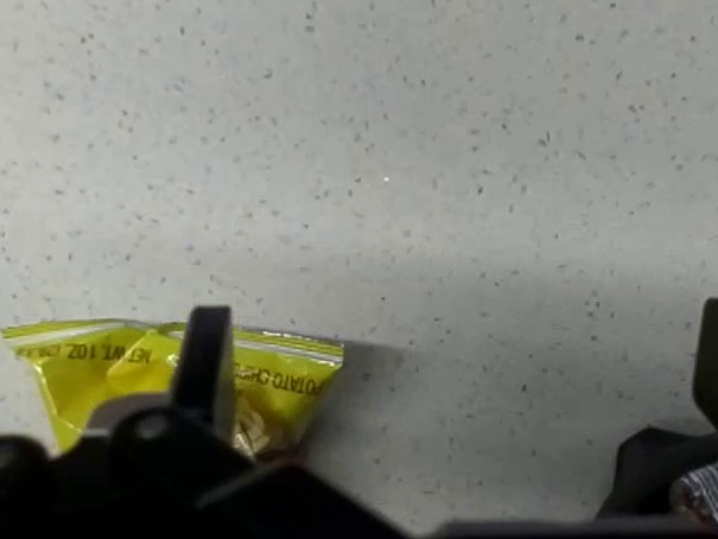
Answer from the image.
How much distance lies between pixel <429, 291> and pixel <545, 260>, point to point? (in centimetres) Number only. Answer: 4.7
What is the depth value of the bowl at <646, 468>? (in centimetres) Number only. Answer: 33.2
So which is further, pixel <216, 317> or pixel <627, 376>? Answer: pixel <627, 376>
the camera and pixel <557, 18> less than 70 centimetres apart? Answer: Yes
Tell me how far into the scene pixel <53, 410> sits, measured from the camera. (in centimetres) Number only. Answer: 31.4
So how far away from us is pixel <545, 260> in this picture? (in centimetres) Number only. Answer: 35.0
